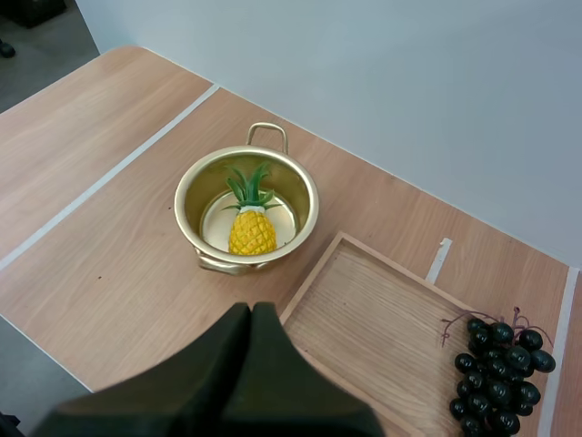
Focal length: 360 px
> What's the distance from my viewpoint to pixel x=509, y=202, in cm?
45.9 centimetres
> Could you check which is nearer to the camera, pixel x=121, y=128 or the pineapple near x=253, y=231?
The pineapple near x=253, y=231
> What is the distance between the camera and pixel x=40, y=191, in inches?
18.6 inches
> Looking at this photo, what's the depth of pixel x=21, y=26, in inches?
68.2 inches
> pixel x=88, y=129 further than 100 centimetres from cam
No
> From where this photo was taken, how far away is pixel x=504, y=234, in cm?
49.7 centimetres
